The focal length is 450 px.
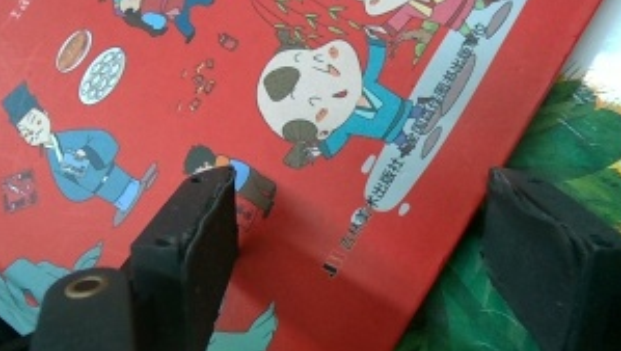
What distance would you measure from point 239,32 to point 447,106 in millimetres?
50

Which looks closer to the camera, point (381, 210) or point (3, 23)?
point (381, 210)

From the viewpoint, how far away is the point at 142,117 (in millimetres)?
106

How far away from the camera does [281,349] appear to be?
0.09 meters

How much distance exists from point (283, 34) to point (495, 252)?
0.214 ft

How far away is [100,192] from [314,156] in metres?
0.05

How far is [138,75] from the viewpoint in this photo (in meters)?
0.11

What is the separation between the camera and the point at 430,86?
96 millimetres

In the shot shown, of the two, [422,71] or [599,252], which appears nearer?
[599,252]

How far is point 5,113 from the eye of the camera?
112 mm

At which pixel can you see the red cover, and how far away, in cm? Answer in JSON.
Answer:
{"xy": [192, 44], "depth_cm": 10.7}

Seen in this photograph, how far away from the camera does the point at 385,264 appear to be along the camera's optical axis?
9.2 centimetres

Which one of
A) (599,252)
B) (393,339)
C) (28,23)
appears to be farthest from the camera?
(28,23)

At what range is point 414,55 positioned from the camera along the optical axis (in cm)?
9.7

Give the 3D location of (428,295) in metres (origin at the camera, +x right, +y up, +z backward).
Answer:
(0.024, -0.025, -0.093)

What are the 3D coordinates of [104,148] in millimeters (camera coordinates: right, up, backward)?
(-48, 6, -106)

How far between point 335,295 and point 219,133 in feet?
0.14

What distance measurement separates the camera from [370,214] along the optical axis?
9.4 cm
